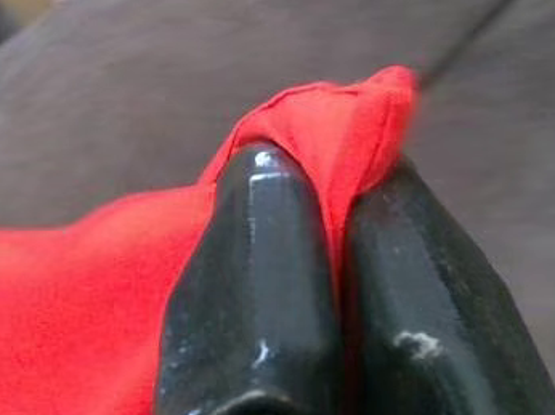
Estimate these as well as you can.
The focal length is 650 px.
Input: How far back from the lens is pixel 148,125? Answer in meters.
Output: It's 0.424 meters away.
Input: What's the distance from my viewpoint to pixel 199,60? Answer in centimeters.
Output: The camera is 44.0 centimeters from pixel 199,60.
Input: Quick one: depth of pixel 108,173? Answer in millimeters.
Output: 416 millimeters from the camera.
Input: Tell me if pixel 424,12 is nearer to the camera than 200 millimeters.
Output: no
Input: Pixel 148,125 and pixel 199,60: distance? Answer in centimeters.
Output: It's about 5.9 centimeters.
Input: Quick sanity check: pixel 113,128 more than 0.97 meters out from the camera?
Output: no
